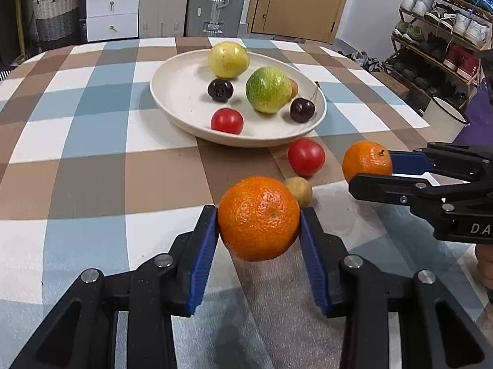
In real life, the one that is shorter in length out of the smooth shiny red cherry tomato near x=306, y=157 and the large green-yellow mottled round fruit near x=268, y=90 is the smooth shiny red cherry tomato.
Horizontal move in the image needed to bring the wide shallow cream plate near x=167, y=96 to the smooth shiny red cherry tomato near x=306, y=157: right.
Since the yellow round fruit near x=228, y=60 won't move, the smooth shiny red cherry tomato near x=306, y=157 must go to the left in the image to meet it.
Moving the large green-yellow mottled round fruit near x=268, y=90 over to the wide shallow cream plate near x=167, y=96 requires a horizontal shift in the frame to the left.
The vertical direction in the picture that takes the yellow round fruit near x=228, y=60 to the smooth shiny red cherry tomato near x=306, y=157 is down.
